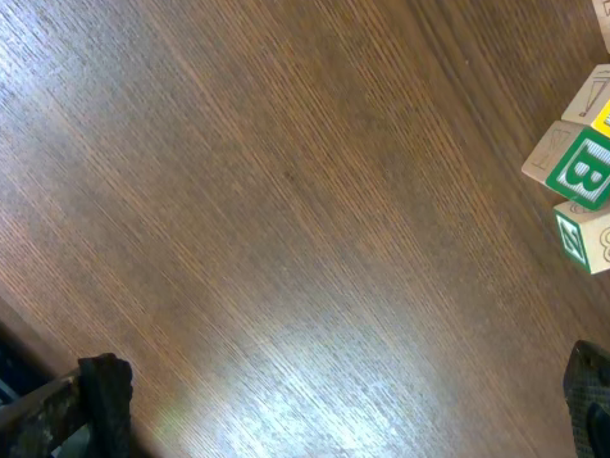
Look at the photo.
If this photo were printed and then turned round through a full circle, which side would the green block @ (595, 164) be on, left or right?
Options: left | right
right
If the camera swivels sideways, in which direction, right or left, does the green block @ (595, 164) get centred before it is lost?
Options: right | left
right
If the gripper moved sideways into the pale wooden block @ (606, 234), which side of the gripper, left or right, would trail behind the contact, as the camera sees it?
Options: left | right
left
